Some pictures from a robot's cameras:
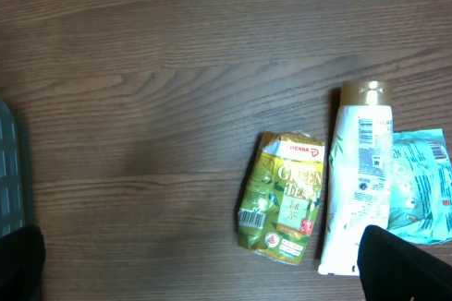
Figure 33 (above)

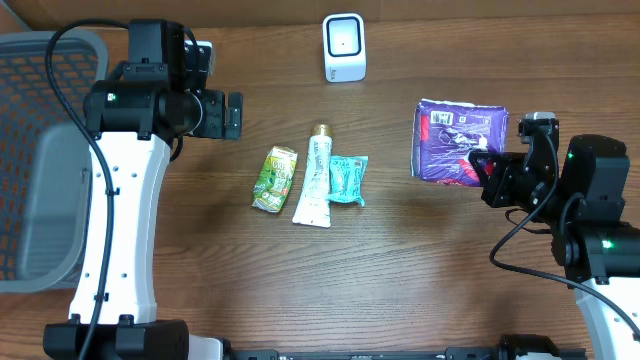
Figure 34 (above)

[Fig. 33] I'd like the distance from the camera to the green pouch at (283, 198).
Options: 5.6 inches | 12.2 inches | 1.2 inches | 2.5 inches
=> 12.2 inches
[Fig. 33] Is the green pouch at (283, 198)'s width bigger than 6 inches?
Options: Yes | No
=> No
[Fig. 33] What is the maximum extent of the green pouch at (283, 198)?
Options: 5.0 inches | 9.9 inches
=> 5.0 inches
